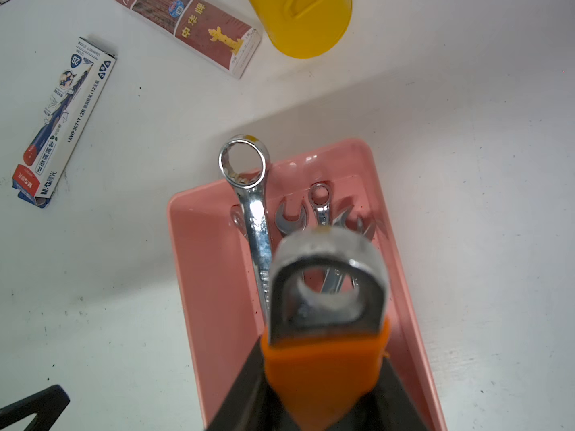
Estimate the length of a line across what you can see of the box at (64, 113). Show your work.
True span ~ 19.9 cm
Edges: (24, 199), (96, 47)
Span in the image = sqrt((96 - 24)**2 + (199 - 47)**2) = 168 px
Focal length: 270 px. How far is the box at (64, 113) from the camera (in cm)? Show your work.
Depth = focal length * true span / span in the image = 270 * 19.9 / 168 = 32.0 cm
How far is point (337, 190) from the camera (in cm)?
25.8
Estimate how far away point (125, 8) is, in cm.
33.3
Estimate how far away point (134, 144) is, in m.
0.313
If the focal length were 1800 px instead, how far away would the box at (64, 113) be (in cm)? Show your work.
Depth = focal length * true span / span in the image = 1800 * 19.9 / 168 = 213.2 cm
